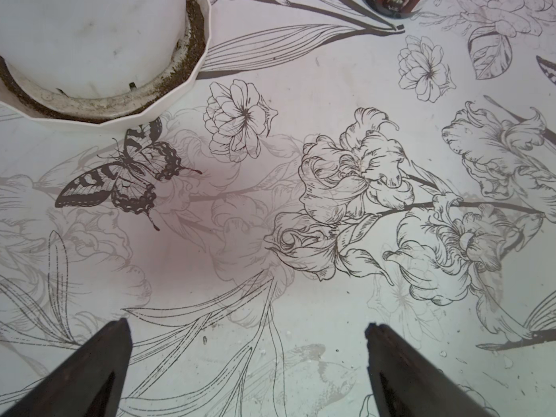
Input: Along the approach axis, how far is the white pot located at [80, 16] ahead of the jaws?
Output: about 87 mm
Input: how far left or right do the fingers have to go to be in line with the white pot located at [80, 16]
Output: left: 82 mm
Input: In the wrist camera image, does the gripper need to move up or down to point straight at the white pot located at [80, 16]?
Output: up
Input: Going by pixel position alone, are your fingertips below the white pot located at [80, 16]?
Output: yes
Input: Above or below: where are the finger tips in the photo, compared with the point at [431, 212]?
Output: below
